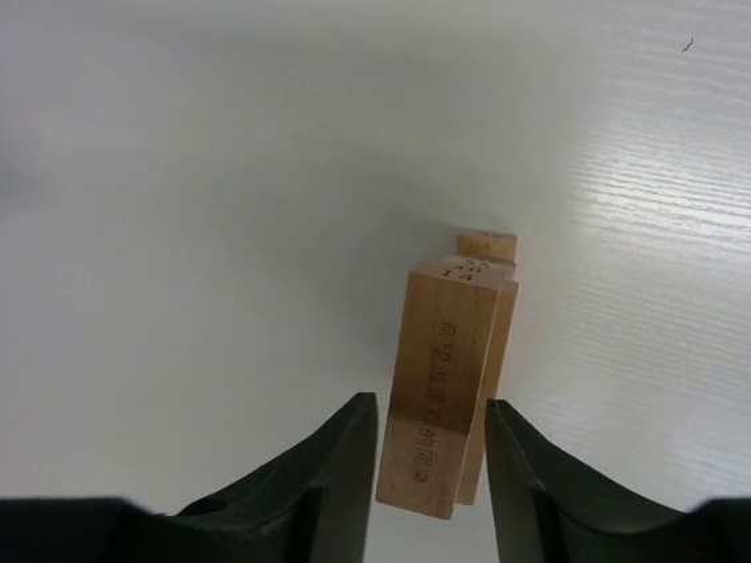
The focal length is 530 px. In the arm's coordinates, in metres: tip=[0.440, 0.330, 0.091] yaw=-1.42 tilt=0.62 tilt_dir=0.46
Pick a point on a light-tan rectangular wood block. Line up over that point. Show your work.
Light-tan rectangular wood block: at (441, 390)
Going straight down, the gripper lands at: (428, 403)
Error right in the image ≈ 0.004 m
Error up in the image ≈ 0.004 m
Image right, in the arm's axes = (cos(yaw), sin(yaw)) = (cos(-1.42), sin(-1.42)) = (0.150, -0.989)
Image up, in the arm's axes = (-sin(yaw), cos(yaw)) = (0.989, 0.150)
Move = error right * image right + error up * image up = 0.004 * (0.150, -0.989) + 0.004 * (0.989, 0.150) = (0.005, -0.003) m
New position = tip + move = (0.440, 0.330) + (0.005, -0.003) = (0.445, 0.327) m
Distance to move = sqrt(0.005^2 + (-0.003)^2) = 0.006 m
Lined up before the move (within 0.02 m)? 0.006 < 0.02, so yes
